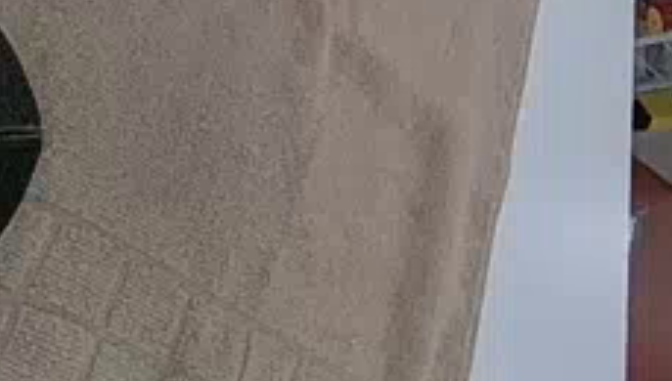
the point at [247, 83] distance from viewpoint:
0.27 meters
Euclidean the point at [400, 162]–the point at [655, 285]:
2.61 meters
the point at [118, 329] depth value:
0.22 meters
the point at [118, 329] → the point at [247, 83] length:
0.11 meters
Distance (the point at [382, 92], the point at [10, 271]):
0.20 meters
